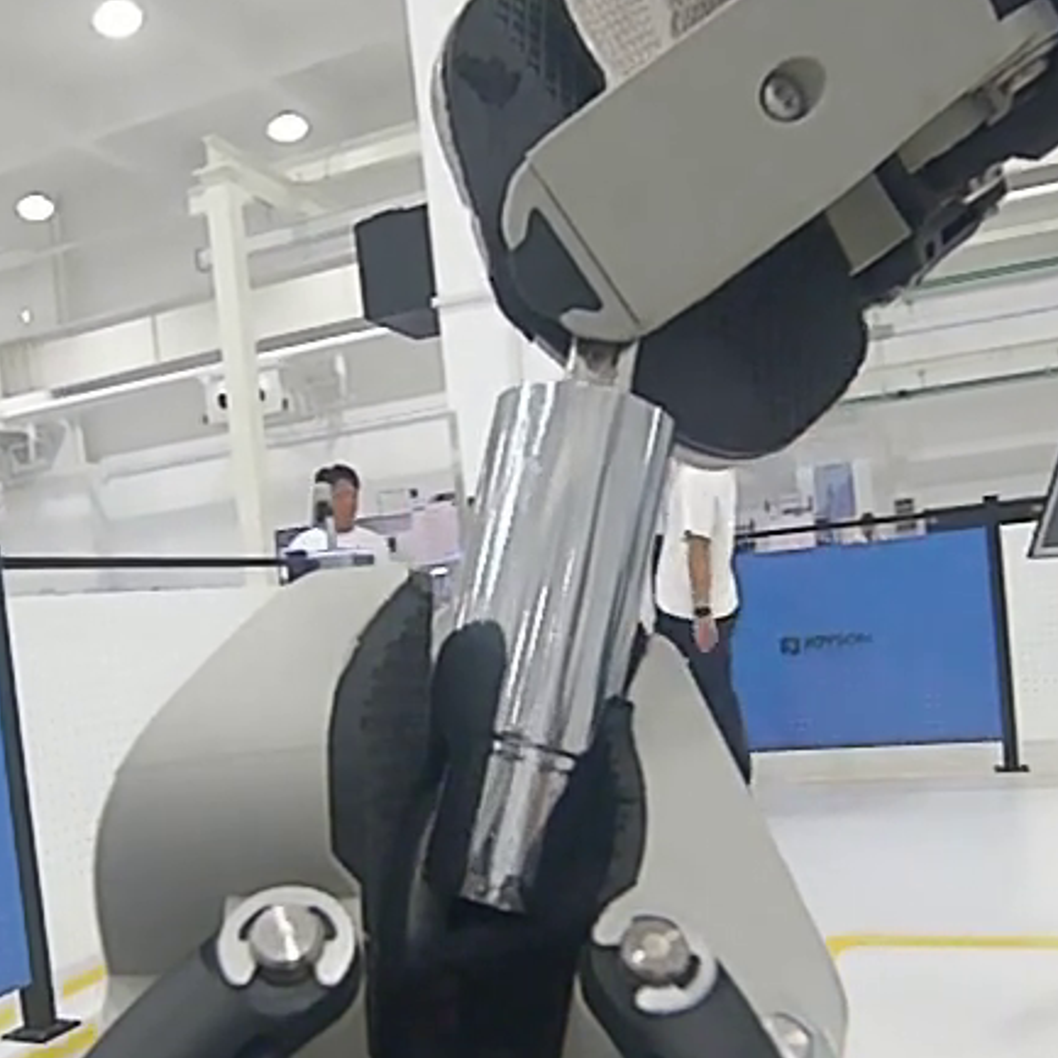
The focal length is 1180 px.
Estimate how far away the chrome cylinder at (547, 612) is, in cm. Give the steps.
Real size ≈ 5.1 cm
Opposite edges: (494, 907), (590, 381)
Size in the image = √((590 - 494)² + (907 - 381)²) = 535 px
Depth = focal length × real size / size in the image = 1180 × 5.1 / 535 = 11.2 cm
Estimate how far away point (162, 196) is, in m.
5.951
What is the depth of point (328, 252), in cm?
597.0
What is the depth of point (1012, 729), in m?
4.897
